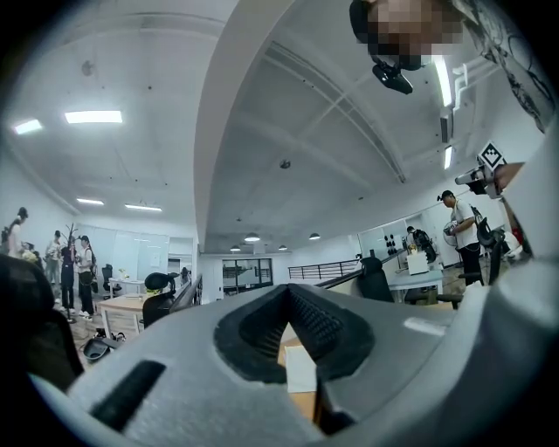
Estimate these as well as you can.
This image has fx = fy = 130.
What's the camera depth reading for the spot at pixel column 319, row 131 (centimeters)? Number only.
241
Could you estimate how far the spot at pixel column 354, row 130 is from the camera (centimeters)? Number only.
236
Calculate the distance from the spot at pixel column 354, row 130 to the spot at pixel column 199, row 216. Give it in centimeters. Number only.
369
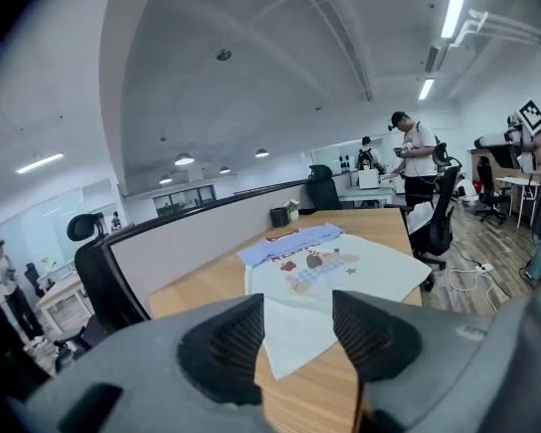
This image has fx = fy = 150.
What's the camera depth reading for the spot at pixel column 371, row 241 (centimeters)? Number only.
50
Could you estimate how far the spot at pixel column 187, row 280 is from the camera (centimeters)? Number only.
56
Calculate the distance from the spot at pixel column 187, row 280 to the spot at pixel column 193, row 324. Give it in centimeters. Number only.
63
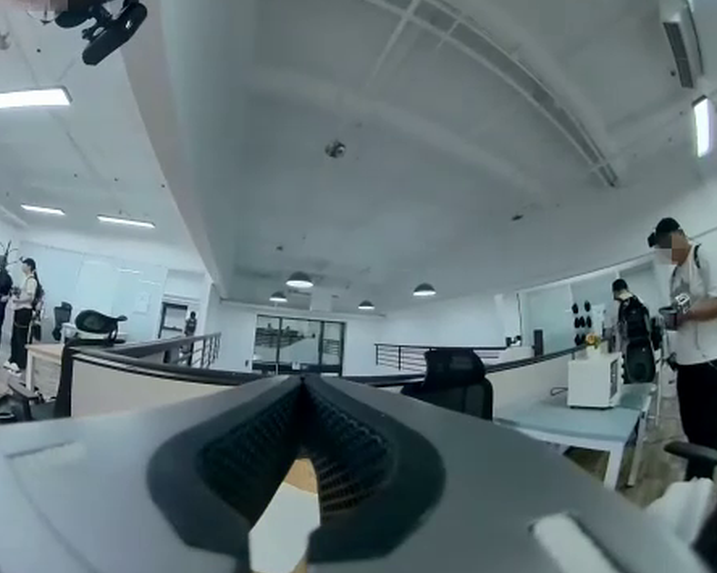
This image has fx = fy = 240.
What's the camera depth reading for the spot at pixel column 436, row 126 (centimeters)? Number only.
270
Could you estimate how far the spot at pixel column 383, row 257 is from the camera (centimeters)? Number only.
629
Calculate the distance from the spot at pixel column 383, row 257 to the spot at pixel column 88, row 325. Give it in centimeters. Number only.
593
